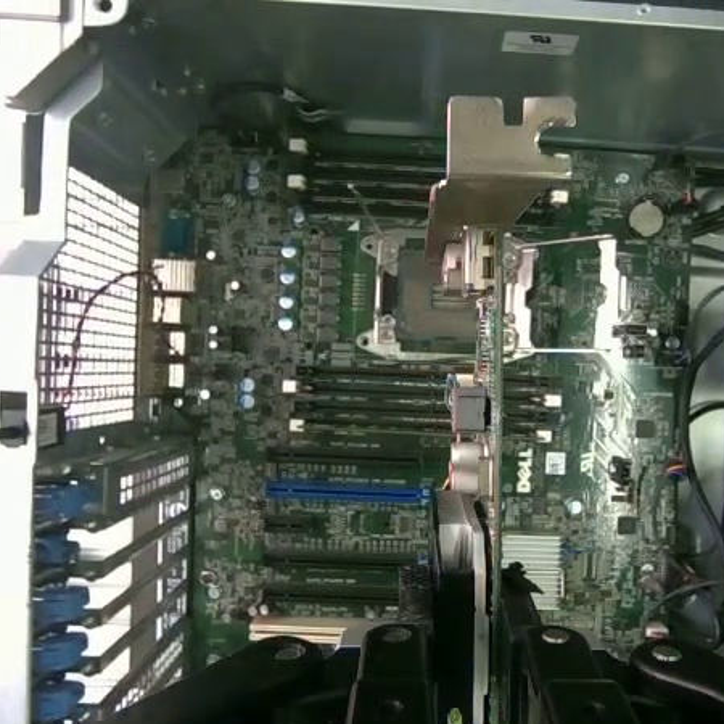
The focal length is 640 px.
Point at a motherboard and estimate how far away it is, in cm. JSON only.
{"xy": [325, 354], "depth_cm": 36.9}
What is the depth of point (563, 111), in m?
0.116
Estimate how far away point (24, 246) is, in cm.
22.7
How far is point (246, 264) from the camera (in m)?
0.366
